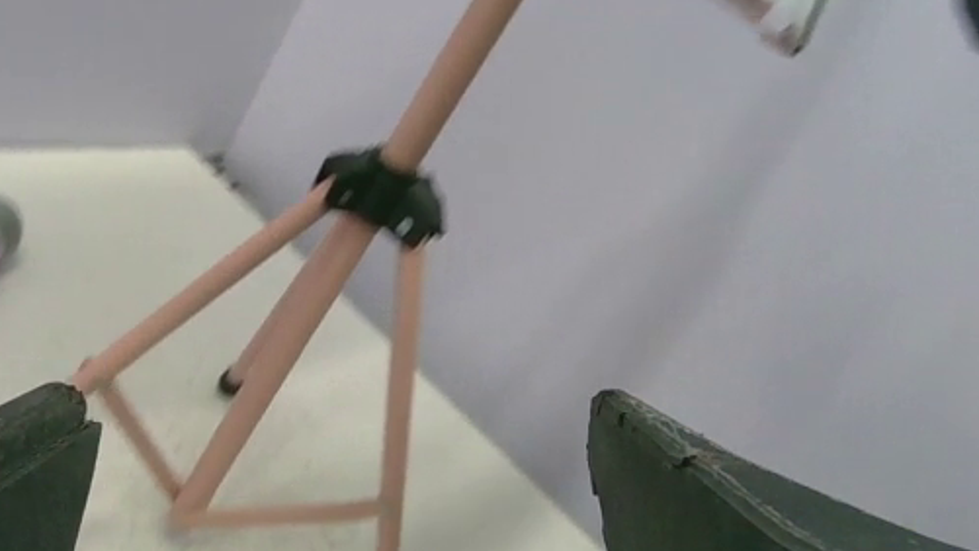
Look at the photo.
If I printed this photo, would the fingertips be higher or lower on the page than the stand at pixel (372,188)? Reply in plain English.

In the photo, the fingertips appear lower than the stand at pixel (372,188).

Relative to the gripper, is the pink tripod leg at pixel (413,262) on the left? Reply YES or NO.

NO

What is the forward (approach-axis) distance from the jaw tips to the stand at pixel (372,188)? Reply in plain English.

In the gripper's forward direction, the gap from the tips to the stand at pixel (372,188) measures 21 cm.

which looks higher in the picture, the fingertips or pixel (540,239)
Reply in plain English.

In the picture, pixel (540,239) appears higher than the fingertips.

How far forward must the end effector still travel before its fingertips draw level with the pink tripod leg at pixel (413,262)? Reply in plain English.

The forward distance from the fingertips along the gripper's pointing direction to the pink tripod leg at pixel (413,262) is 19 cm.

